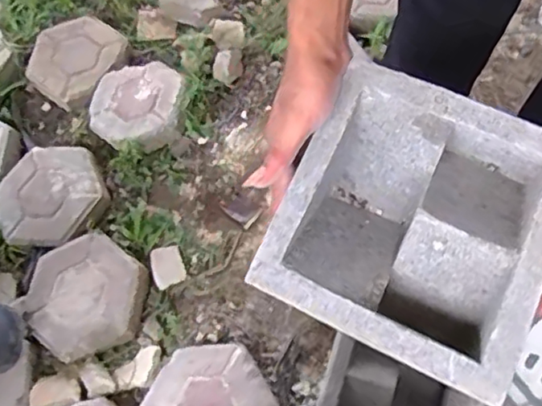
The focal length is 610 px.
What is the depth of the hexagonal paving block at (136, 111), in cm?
127.1
